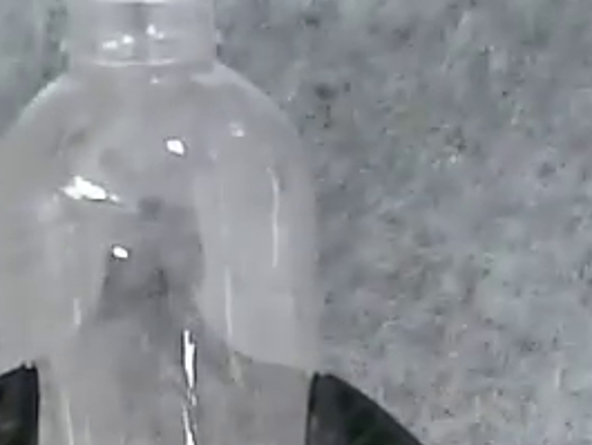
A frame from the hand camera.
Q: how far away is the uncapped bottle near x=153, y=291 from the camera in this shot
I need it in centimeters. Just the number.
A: 13.9
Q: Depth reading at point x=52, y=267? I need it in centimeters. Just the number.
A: 13.5
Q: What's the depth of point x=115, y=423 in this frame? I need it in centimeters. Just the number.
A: 14.2
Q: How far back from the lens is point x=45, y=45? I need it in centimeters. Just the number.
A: 13.7
